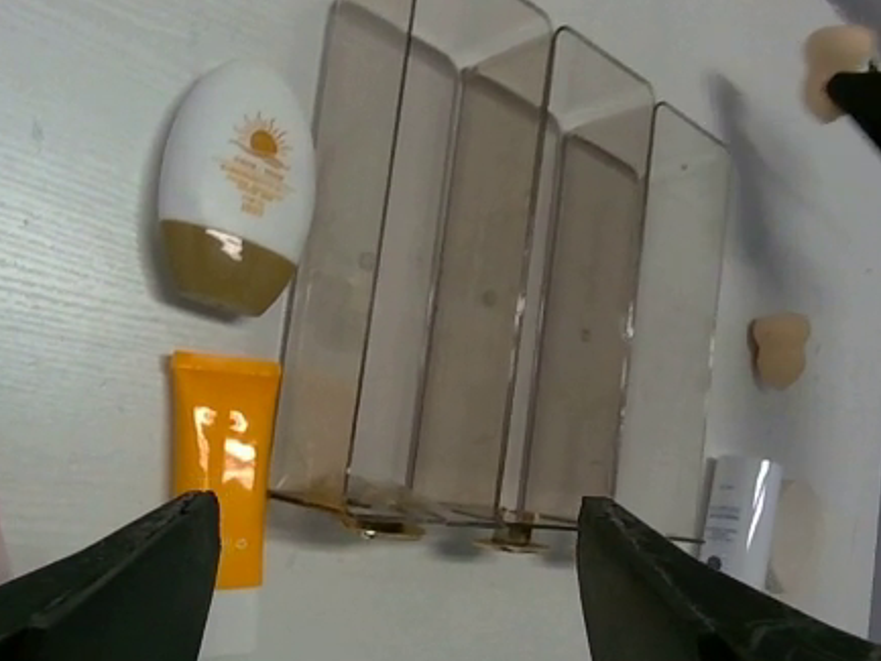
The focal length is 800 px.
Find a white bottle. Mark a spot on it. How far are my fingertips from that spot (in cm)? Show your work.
Where the fingertips would meet: pixel (393, 512), depth ≈ 14.9 cm
White bottle: pixel (237, 192), depth ≈ 29.4 cm
Ahead = object depth - fingertip depth = 29.4 - 14.9 = 14.5 cm
Right of the fingertips ≈ -6.3 cm
Down from the fingertips ≈ -10.2 cm
Distance = sqrt(ahead^2 + right^2 + down^2) = sqrt(14.5^2 + (-6.3)^2 + (-10.2)^2) = 18.8 cm
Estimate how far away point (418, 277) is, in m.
0.384
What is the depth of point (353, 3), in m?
0.343
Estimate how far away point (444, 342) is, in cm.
39.6
